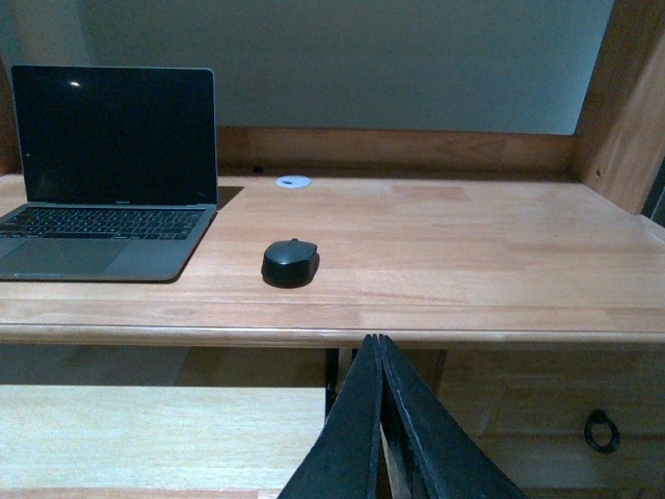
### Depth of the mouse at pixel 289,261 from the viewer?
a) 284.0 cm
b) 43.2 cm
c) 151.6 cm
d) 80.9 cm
b

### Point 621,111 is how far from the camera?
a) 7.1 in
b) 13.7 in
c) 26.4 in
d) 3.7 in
c

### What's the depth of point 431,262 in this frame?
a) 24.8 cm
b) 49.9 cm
b

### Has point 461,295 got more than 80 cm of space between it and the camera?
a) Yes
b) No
b

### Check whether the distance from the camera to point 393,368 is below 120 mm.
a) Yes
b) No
a

